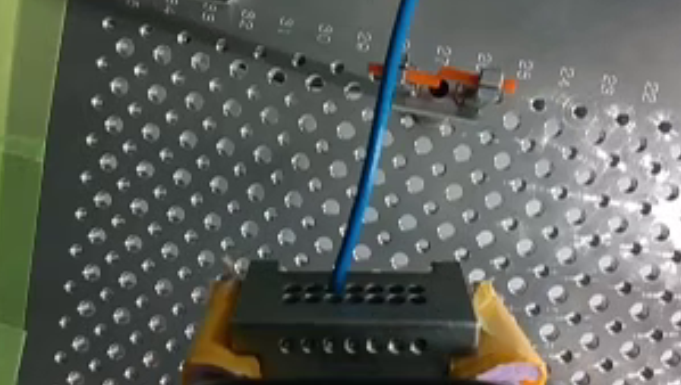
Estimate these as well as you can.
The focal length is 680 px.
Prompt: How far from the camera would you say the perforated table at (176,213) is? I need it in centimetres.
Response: 36.2

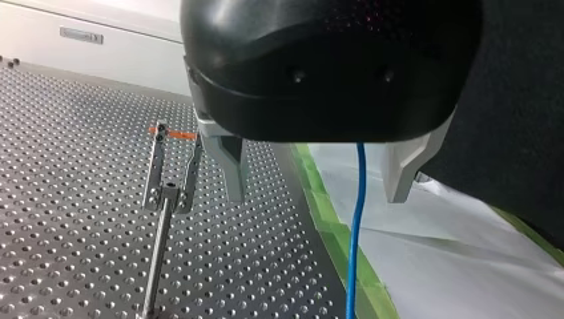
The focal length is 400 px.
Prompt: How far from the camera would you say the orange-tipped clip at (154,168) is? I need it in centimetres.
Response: 26.9

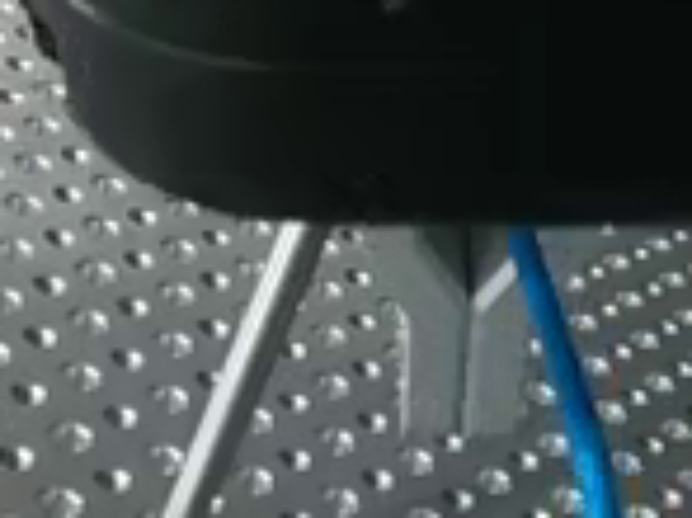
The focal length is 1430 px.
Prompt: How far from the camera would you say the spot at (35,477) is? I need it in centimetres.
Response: 28.4

